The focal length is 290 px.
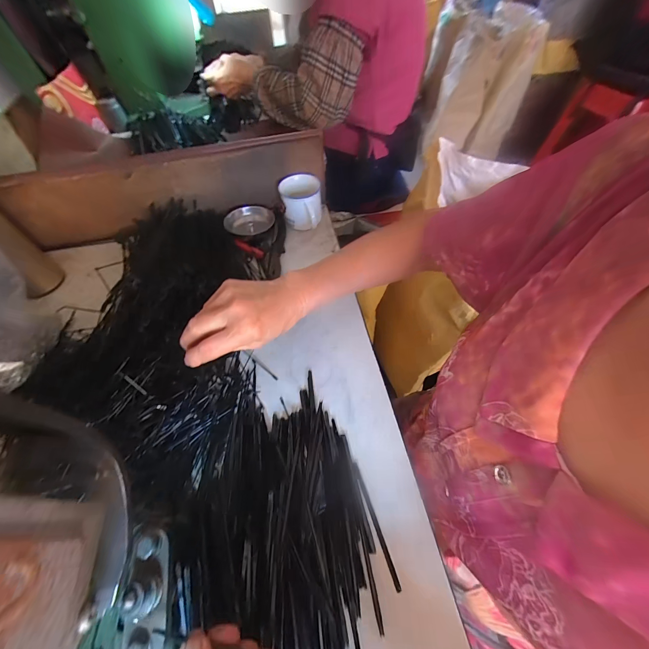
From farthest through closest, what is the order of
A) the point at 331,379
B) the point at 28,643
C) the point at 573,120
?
the point at 573,120 → the point at 331,379 → the point at 28,643

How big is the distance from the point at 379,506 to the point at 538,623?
0.123 meters

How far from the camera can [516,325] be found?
20.7 cm

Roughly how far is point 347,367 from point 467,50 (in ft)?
6.039

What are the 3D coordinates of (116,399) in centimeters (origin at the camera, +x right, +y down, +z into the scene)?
(-21.6, 7.8, 30.5)

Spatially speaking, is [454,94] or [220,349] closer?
[220,349]

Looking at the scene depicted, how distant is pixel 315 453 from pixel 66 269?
1.633 ft

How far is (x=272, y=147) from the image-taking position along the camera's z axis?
0.445 m

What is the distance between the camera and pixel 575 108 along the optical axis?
1420 mm

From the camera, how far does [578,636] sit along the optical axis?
15.7 centimetres

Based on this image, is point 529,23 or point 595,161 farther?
point 529,23

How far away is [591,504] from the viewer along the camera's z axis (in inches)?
5.97

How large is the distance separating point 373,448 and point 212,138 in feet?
2.441

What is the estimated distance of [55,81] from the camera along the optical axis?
602 mm

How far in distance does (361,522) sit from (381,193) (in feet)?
2.807

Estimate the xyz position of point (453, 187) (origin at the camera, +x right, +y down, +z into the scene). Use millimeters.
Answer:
(327, -346, 744)

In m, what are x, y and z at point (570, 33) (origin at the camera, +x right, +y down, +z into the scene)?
(1.117, -1.320, 1.334)

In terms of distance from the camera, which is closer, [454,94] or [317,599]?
[317,599]

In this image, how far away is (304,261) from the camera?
1.556ft

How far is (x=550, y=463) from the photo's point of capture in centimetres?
17.3

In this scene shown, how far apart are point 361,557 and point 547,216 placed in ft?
1.010

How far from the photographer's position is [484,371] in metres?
0.221

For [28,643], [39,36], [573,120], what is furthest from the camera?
[573,120]
